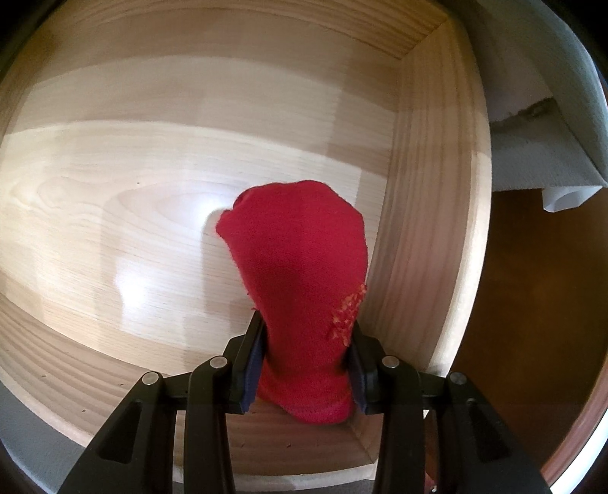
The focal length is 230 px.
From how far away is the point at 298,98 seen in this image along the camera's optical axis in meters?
0.109

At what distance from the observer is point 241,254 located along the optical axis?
0.269 ft

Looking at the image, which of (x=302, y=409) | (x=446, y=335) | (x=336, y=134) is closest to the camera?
(x=446, y=335)

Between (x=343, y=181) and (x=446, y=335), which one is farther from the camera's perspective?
(x=343, y=181)

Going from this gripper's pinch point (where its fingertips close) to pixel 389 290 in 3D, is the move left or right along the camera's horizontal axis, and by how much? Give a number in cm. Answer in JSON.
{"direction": "right", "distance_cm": 4.0}

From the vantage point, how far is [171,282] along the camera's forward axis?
10.7 centimetres

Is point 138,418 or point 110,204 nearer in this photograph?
point 138,418

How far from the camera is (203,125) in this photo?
0.099 metres

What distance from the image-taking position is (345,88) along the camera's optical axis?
0.377ft

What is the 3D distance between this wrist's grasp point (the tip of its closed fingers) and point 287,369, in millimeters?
44

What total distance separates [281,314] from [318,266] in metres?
0.022

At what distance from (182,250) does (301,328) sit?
0.070 metres

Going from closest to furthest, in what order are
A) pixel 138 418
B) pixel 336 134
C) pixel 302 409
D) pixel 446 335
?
pixel 138 418 < pixel 446 335 < pixel 302 409 < pixel 336 134

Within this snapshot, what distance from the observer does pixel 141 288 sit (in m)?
0.103

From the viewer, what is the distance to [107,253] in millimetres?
95

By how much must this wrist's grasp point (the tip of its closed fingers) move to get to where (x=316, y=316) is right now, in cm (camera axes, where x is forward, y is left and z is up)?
(-4.9, -0.4, 1.6)

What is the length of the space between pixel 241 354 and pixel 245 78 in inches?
5.31

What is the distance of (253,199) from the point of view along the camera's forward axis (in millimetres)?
83

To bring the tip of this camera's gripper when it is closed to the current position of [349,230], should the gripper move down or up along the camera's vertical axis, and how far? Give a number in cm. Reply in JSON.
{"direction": "up", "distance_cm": 4.6}

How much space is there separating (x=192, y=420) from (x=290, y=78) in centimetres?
15.8

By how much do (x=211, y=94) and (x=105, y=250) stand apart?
10.2cm

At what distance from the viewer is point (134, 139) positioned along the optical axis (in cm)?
9.0

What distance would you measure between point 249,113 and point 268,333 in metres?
0.108

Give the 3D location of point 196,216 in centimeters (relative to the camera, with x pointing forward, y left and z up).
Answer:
(10.5, 5.2, 2.0)

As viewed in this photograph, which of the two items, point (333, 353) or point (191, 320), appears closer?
point (333, 353)

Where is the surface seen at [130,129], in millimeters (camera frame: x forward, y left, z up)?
(88, 94, 70)

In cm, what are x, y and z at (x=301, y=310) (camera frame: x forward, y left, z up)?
(8.0, 0.1, -1.8)
